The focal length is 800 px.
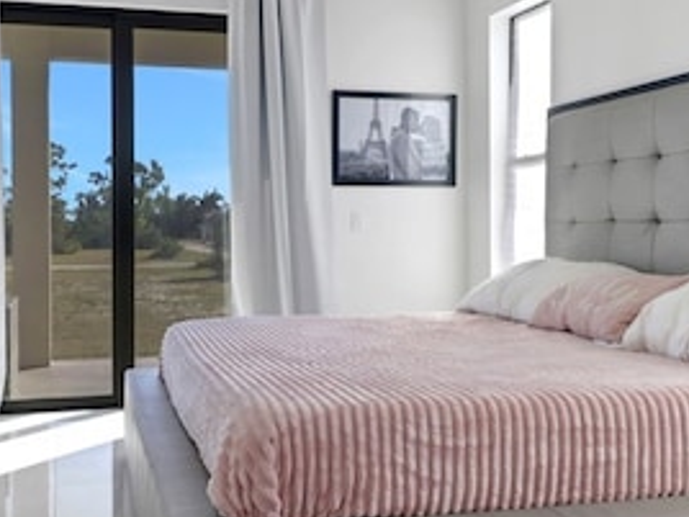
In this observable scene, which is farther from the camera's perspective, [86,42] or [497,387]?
[86,42]

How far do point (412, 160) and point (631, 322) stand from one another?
2.04 meters

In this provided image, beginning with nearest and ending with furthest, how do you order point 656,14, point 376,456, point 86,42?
point 376,456 < point 656,14 < point 86,42

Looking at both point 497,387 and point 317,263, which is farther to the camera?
point 317,263

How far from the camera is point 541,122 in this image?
13.4ft

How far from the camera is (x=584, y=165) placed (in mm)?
3453

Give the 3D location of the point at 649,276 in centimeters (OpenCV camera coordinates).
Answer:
(100, 6, 282)

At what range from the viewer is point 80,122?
3.97 meters

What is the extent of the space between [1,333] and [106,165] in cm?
99

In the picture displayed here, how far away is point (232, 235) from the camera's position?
13.2 feet

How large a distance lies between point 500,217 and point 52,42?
8.12ft

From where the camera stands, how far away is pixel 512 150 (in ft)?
14.1

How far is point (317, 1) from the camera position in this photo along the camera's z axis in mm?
4099

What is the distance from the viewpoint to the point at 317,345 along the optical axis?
2.35m

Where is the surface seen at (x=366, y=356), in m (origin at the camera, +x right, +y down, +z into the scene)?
(0.05, 0.26, 2.17)

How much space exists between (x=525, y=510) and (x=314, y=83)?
2.88m

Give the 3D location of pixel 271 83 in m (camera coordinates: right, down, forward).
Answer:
(-0.38, -0.88, 3.99)

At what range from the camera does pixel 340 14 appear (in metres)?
4.24

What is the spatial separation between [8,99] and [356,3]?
1875 millimetres

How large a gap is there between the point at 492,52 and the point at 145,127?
184cm

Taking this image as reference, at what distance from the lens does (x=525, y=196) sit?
13.8ft

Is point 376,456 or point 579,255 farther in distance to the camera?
point 579,255

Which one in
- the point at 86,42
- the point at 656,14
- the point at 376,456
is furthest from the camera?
the point at 86,42
